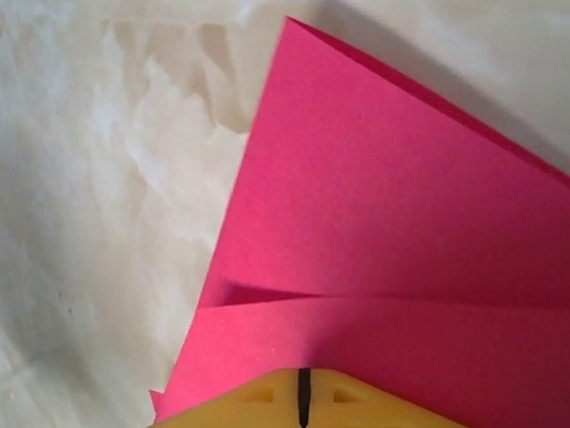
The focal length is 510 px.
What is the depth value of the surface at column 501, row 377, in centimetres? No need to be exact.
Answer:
6 centimetres
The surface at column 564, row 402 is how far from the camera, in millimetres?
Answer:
59 millimetres
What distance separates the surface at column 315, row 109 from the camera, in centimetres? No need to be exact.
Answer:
8 centimetres
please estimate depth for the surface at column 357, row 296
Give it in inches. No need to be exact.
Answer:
3 inches
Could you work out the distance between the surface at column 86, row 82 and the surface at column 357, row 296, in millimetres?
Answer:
109 millimetres
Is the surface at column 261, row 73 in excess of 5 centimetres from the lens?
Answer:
yes
